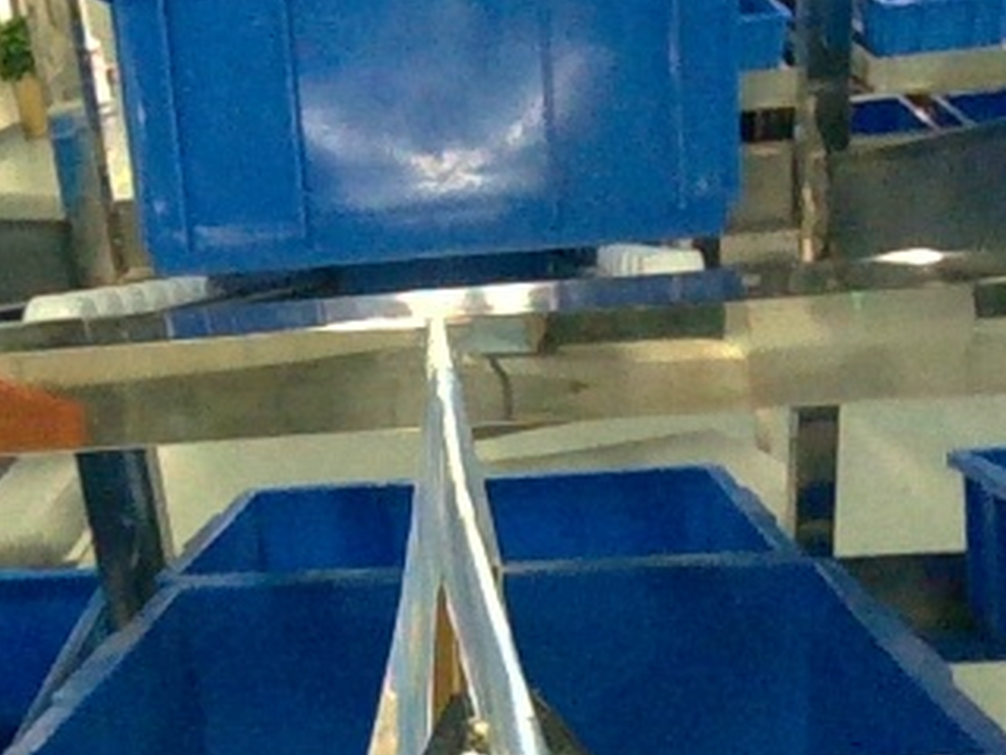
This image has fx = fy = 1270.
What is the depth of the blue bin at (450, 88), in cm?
68.0
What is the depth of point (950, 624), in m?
1.189
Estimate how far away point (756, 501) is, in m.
1.067
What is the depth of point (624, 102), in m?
0.664
